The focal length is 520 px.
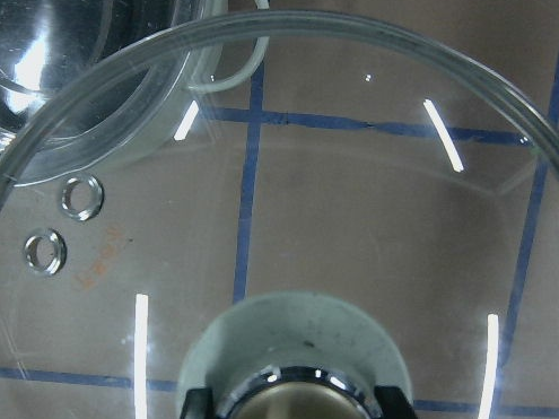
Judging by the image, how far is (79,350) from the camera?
397 millimetres

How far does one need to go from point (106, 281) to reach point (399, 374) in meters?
0.295

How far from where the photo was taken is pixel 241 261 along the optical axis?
42.6 centimetres

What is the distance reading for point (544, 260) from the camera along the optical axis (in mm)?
439

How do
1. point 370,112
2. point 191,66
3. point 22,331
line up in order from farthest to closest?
1. point 370,112
2. point 22,331
3. point 191,66

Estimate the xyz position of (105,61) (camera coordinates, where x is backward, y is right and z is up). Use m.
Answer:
(-0.178, -0.059, 0.051)

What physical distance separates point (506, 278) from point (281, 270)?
0.185m

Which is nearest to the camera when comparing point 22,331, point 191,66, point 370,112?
point 191,66

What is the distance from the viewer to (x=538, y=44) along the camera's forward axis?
0.412 m

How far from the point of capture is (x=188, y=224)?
420 millimetres

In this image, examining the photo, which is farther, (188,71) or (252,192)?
(252,192)

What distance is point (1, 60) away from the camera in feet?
1.197

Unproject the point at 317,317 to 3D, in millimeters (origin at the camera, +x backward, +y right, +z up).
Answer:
(-148, 11, -31)

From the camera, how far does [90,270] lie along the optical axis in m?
0.383

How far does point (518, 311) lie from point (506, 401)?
0.081m

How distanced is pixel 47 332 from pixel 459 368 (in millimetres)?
335

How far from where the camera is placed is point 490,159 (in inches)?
16.69

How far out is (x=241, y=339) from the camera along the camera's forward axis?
146 millimetres

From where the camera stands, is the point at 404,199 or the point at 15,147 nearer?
the point at 15,147

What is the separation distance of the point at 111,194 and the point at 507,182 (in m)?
0.316

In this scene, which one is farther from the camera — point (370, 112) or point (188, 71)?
point (370, 112)

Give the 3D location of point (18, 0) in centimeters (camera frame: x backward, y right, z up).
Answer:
(-35.9, -18.1, 14.5)

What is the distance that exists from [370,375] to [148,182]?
0.303m
